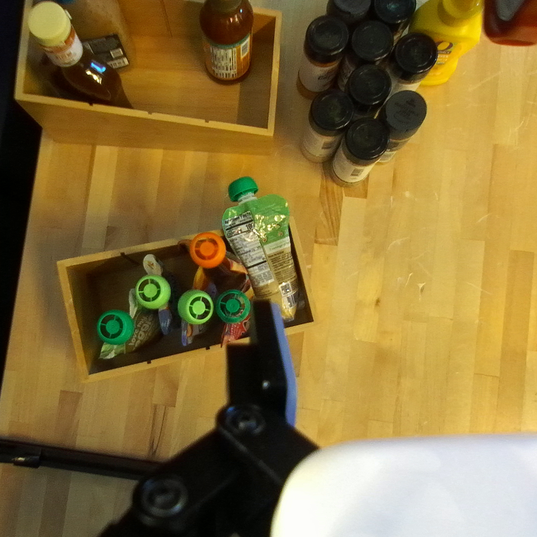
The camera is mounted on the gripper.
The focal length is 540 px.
If the yellow bottle at (450, 39) were stacked directly on top of the black-capped spice jars, which way would the yellow bottle at (450, 39) have to shift sideways in the image: left or right?
=> Left.
If the black-capped spice jars is going to bump into the yellow bottle at (450, 39) by moving sideways, it has to move which way in the picture, left or right?
=> Right.
